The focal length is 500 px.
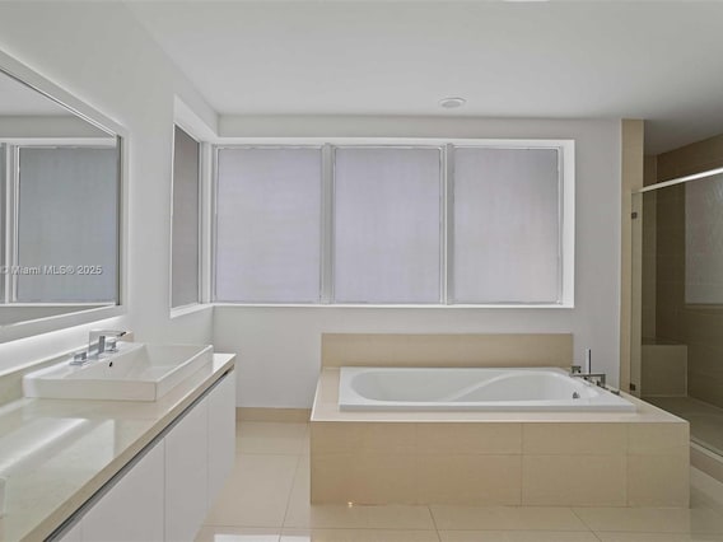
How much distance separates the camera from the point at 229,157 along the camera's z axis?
163 inches

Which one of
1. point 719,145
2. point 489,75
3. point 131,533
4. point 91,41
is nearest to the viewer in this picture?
point 131,533

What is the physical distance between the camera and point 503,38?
2598mm

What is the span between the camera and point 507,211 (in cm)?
413

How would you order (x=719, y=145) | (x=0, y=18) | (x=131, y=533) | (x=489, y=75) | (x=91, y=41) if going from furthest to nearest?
(x=719, y=145) > (x=489, y=75) > (x=91, y=41) > (x=0, y=18) > (x=131, y=533)

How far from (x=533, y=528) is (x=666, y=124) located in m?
3.32

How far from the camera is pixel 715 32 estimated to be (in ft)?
8.36

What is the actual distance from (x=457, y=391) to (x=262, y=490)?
1.60 metres

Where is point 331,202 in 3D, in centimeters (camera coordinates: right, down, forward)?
(-25, -56, 409)

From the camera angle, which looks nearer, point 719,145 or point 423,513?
point 423,513

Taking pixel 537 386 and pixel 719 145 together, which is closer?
pixel 537 386

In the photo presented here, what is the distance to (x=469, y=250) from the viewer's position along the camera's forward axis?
4.12 metres

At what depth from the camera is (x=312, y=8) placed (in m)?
2.28

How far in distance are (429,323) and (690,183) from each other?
6.84 ft

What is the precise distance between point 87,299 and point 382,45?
1910 mm

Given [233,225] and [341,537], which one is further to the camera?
[233,225]

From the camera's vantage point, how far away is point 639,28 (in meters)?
2.50

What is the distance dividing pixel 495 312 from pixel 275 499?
220cm

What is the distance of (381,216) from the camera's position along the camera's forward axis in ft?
13.5

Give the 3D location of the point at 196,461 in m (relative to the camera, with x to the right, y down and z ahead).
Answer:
(-0.61, 0.71, 1.83)

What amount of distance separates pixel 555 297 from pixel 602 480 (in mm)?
1749

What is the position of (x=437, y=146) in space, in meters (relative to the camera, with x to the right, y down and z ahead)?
(0.62, -1.03, 4.13)

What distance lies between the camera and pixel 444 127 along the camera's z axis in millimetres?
3913
